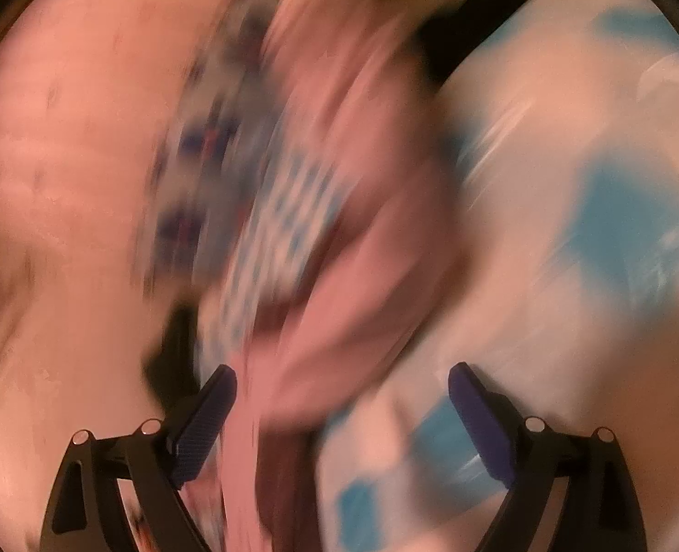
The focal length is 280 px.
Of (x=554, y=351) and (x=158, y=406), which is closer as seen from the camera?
(x=554, y=351)

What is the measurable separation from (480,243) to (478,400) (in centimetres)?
9.2

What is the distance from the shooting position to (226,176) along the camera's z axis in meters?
0.96

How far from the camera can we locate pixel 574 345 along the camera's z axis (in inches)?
3.25

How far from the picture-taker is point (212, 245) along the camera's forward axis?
1.09 meters

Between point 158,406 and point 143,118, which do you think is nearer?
point 143,118

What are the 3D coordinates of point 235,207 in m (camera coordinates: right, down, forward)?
(-0.406, -0.269, 1.033)

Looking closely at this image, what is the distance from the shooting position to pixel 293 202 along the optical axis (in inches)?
23.44

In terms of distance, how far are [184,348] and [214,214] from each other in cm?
55.4

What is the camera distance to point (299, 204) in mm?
560

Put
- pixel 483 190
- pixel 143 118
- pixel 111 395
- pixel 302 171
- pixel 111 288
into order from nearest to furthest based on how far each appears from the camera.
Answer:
pixel 483 190 < pixel 302 171 < pixel 143 118 < pixel 111 395 < pixel 111 288

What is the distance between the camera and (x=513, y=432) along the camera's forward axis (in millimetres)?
63

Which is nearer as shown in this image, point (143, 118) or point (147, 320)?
point (143, 118)

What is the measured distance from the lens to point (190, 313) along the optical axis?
107.0 cm

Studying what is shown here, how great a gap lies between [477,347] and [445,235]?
6.4 cm

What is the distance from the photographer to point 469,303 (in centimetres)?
14.1

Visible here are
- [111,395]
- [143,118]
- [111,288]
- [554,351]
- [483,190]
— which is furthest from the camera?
[111,288]

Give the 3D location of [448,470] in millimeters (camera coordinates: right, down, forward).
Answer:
(56, 99, 112)

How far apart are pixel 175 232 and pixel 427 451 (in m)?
1.17

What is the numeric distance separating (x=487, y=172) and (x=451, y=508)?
0.634 ft

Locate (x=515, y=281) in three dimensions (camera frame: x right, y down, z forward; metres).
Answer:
(0.086, 0.002, 0.119)

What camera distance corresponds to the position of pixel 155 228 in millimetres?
970

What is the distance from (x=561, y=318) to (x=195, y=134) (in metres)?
1.08
